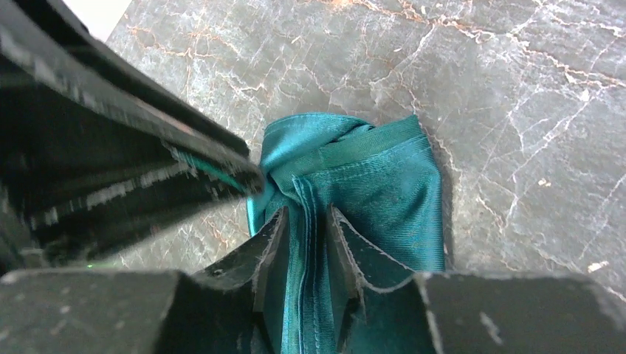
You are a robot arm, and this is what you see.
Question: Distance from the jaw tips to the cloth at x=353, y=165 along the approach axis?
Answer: 0.010 meters

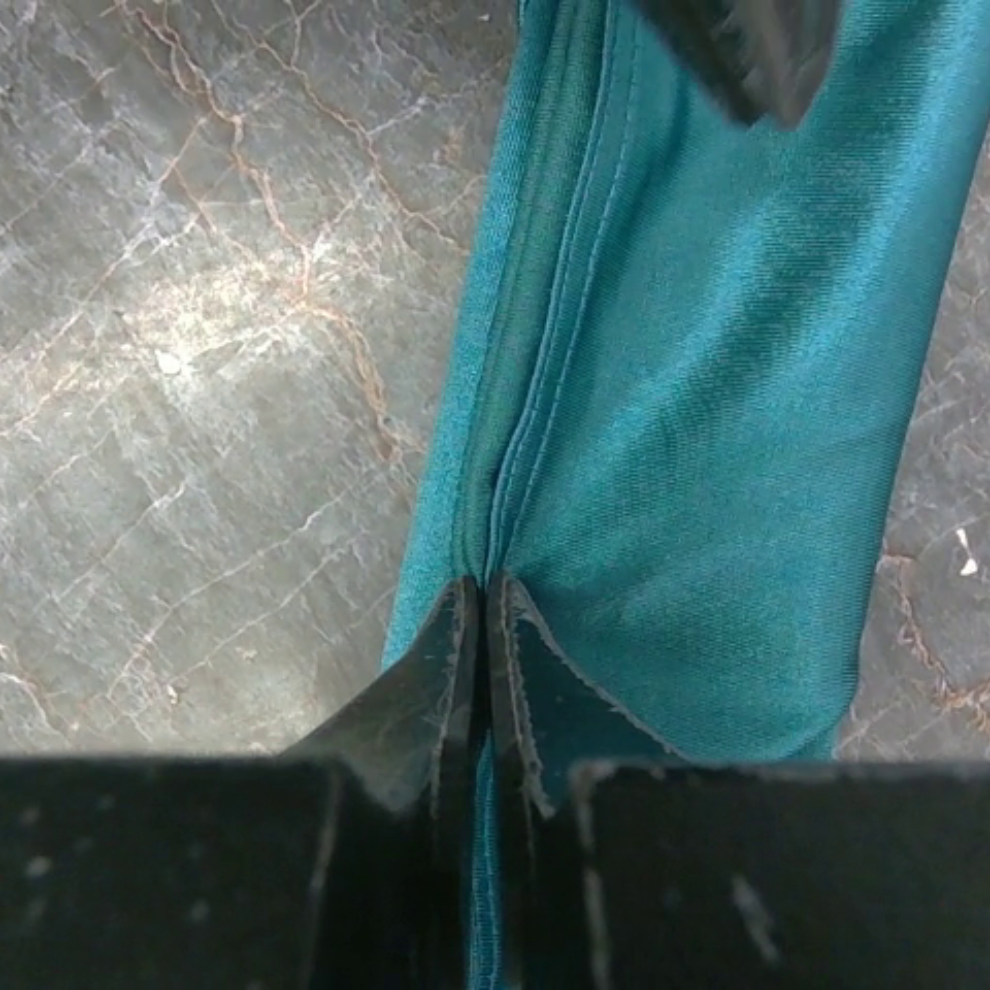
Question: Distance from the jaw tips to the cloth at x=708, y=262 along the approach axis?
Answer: 0.045 meters

